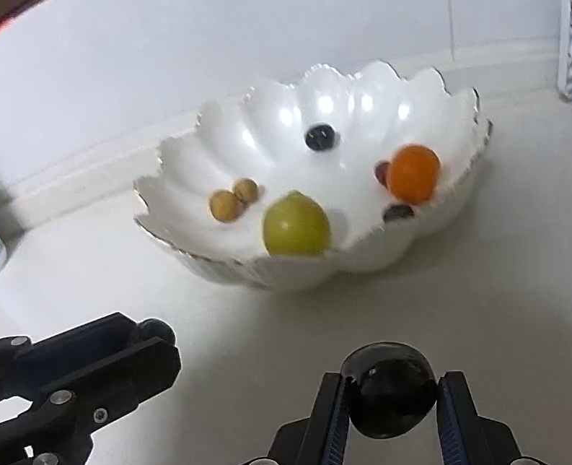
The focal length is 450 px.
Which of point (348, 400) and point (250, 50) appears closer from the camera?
point (348, 400)

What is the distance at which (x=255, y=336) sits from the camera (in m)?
0.295

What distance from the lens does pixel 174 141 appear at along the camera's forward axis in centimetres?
41.4

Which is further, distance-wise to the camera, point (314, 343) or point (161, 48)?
point (161, 48)

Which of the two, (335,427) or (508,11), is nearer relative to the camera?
(335,427)

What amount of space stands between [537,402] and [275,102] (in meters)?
0.373

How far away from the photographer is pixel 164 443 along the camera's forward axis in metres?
0.250

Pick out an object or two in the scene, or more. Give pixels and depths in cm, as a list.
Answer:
- green fruit (296, 224): 29.9 cm
- dark glossy grape (391, 405): 11.1 cm
- white scalloped bowl (242, 116): 45.2 cm

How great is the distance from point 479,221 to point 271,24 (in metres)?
0.292

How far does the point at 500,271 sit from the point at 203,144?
0.299m

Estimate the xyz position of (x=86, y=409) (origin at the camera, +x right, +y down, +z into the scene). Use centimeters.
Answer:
(-6.1, 4.9, 11.4)

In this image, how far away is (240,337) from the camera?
298 mm

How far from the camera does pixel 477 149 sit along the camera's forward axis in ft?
0.918

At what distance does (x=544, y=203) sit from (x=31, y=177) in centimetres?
59.0

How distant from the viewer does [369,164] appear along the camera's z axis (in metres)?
0.397

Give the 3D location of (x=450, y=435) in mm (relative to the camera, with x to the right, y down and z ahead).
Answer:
(36, 46, 88)

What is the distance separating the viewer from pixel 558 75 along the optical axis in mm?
399

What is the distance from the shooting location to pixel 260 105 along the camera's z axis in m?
0.454
